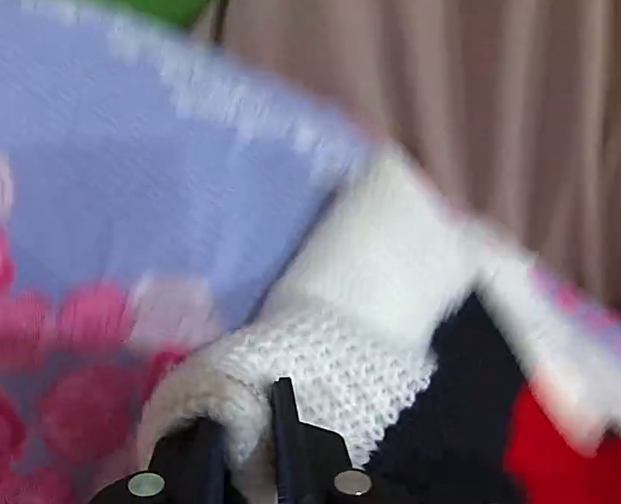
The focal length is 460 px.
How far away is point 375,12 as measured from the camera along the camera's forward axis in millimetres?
326

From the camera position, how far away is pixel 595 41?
0.869 feet

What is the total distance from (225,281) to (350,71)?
0.830ft

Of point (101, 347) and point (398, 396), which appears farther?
point (398, 396)

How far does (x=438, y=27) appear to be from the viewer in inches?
12.57

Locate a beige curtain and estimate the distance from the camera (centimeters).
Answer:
[589,50], 27.2 centimeters

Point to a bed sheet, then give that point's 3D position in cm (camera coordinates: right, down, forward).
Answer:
[70,141], at (-10.9, -5.3, 18.9)

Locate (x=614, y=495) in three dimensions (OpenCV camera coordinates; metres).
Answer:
(0.166, 0.122, 0.180)

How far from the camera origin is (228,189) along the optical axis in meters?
0.207

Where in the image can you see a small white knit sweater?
(326, 381)

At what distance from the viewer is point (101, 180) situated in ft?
0.601

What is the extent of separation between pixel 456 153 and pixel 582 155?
0.111 metres

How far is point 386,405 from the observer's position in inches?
6.40

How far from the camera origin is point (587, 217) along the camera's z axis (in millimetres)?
356

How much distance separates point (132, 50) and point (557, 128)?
0.313 metres

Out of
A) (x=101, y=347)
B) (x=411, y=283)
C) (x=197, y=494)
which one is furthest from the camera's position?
(x=411, y=283)

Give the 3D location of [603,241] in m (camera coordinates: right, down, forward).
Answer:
(0.269, -0.013, 0.362)

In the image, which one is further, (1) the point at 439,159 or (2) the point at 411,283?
(1) the point at 439,159

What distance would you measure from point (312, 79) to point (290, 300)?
0.260m

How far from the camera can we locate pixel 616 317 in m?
0.391
